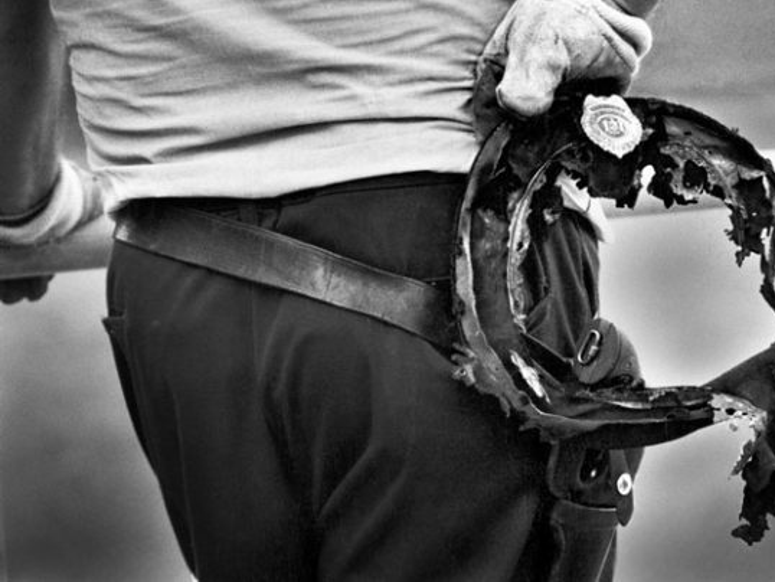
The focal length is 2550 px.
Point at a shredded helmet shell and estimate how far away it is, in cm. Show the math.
Pixel: (618, 388)
Edge pixels: (523, 124), (774, 513)
Apparent size = √((774 − 523)² + (513 − 124)²) = 463 px
Physical size ≈ 35.6 cm
Distance from the camera = focal length × physical size / apparent size = 2550 × 35.6 / 463 = 196.1 cm
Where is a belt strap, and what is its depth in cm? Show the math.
Pixel: (287, 267)
Edge pixels: (120, 212), (451, 321)
Apparent size = √((451 − 120)² + (321 − 212)²) = 348 px
Physical size ≈ 26.9 cm
Distance from the camera = focal length × physical size / apparent size = 2550 × 26.9 / 348 = 197.1 cm
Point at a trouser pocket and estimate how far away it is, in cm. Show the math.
Pixel: (124, 368)
Edge pixels: (111, 314), (146, 453)
Apparent size = √((146 − 111)² + (453 − 314)²) = 143 px
Physical size ≈ 11.7 cm
Distance from the camera = focal length × physical size / apparent size = 2550 × 11.7 / 143 = 208.6 cm
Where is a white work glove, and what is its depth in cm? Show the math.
Pixel: (555, 52)
Edge pixels: (476, 88), (635, 16)
Apparent size = √((635 − 476)² + (88 − 16)²) = 175 px
Physical size ≈ 13.4 cm
Distance from the camera = focal length × physical size / apparent size = 2550 × 13.4 / 175 = 195.3 cm
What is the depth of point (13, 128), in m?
2.288
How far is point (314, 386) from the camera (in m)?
1.948
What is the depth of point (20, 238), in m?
2.438
